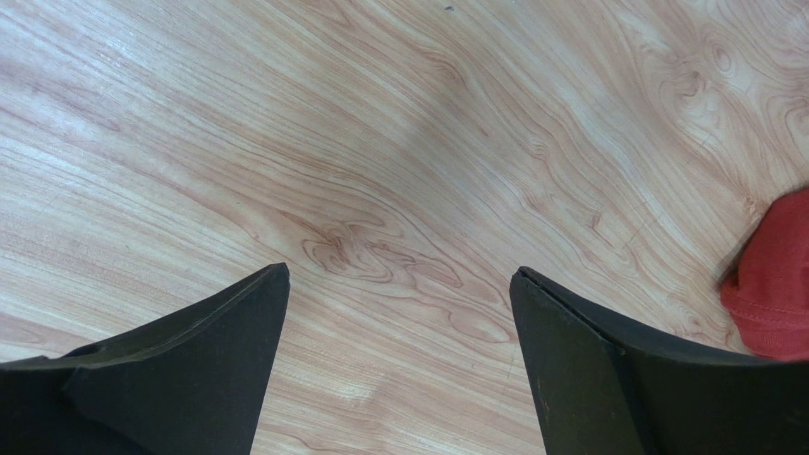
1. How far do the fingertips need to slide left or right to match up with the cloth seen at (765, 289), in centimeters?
Right 20.5 cm
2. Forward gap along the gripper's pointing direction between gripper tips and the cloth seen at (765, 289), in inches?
1.4 in
